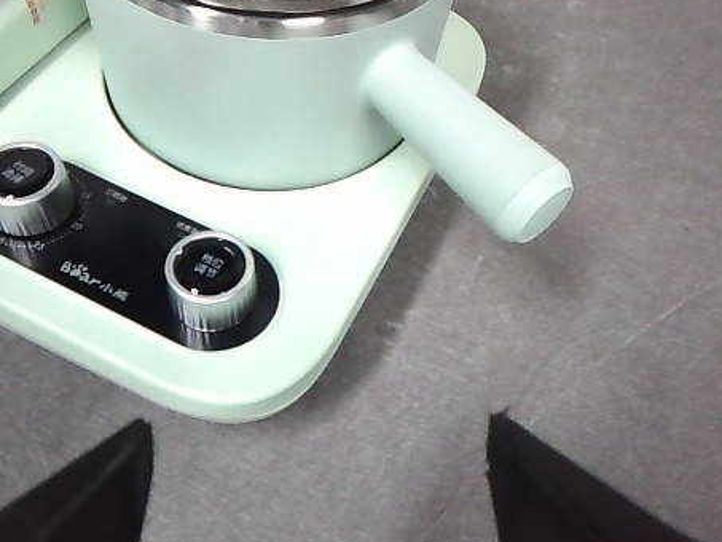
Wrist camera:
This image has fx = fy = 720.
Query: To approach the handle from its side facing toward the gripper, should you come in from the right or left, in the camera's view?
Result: left
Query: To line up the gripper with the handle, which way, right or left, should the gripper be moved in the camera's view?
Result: right
